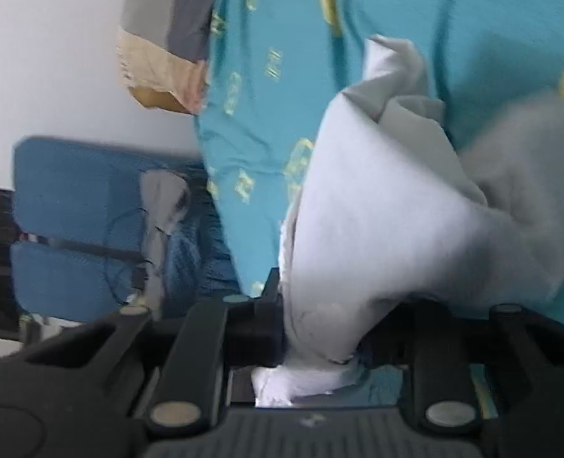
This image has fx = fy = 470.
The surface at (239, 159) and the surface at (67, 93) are 89 cm apart.
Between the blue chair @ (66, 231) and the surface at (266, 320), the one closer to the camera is the surface at (266, 320).
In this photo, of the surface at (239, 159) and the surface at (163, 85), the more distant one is the surface at (163, 85).
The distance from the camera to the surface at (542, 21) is 19 cm.
